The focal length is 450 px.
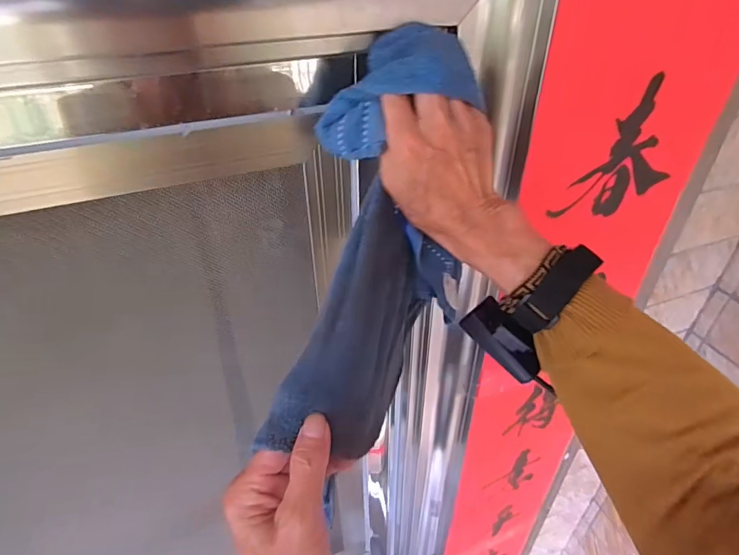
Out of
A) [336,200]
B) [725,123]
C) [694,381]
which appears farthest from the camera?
[725,123]

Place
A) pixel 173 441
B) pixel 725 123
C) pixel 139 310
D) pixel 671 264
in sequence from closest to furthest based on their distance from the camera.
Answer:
pixel 725 123, pixel 671 264, pixel 139 310, pixel 173 441

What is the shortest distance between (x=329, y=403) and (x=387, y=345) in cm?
7.1

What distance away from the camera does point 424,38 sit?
317 mm

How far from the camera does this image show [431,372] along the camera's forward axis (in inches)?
23.29

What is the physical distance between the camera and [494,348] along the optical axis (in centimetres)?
35.6

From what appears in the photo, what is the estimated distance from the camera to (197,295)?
0.935 meters

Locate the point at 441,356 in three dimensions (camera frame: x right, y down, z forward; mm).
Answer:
(90, 98, 565)

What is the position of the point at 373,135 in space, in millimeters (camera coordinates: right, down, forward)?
(3, -109, 346)

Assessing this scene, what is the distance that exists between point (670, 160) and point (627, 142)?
0.265 feet

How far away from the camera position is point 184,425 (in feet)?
3.398

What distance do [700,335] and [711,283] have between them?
4.41 inches

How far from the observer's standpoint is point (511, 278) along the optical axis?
0.326m

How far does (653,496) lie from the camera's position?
29.4cm

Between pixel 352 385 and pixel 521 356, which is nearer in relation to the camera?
pixel 352 385

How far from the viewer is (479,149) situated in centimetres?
33.0

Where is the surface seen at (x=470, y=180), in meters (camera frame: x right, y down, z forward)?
(0.073, -0.070, 0.329)

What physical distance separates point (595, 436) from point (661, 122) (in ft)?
1.062

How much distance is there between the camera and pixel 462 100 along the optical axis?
0.330m

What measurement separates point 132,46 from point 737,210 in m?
0.799

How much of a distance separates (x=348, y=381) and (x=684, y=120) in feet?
1.436

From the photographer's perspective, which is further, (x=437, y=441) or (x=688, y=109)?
(x=437, y=441)

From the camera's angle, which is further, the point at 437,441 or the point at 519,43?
the point at 437,441
